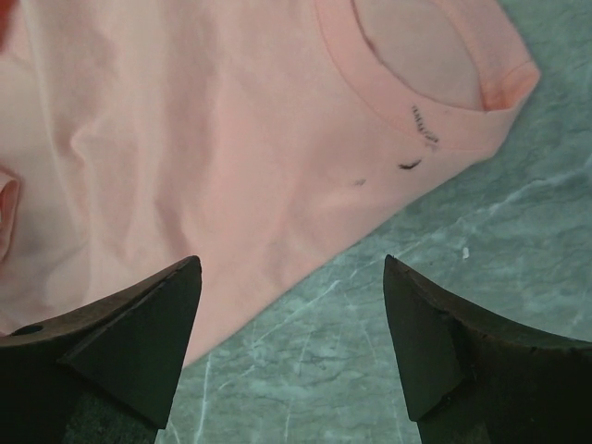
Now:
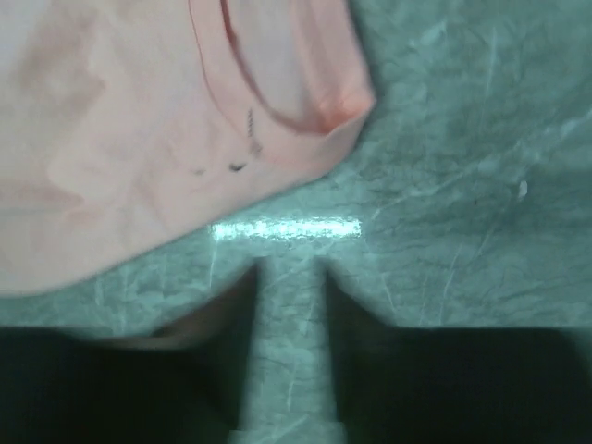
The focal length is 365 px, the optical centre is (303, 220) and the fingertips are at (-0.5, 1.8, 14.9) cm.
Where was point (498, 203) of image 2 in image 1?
[447, 264]
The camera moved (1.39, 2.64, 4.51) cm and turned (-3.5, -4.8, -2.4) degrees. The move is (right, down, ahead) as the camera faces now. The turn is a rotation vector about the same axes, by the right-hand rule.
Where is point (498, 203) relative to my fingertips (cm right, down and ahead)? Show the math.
In image 1: (447, 264)
Lens distortion: small
With the camera's turn undone = (447, 264) rotated by (3.5, 4.8, 2.4) degrees = (481, 250)
Shift in y = 250 - 203 = 47 px
Pixels from centre = 250 - 220 = 30 px
Depth = (focal length * move down - pixels from centre * move ahead) / shift = (365 * 2.64 - 30 * 4.51) / 47 = (963.6 - 135.3) / 47 = 828.3 / 47 = 17.6 cm
Right of the camera = (x - centre x) * depth / focal length = (498 - 303) * 17.6 / 365 = 9.4 cm
Down from the camera = (y - centre y) * depth / focal length = (203 - 220) * 17.6 / 365 = -0.8 cm
From the fingertips = (right, down, depth) - fingertips = (9.4, -0.8, 17.6) - (-0.5, 1.8, 14.9) = (9.9, -2.6, 2.7) cm
Is that point where the fingertips would close? no
